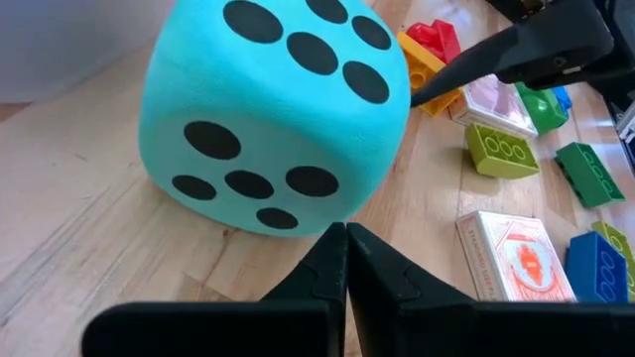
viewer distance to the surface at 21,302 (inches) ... 4
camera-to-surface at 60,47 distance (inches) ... 5
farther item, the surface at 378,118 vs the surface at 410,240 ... surface at 410,240
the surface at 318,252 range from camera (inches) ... 3
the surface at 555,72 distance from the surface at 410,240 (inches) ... 4
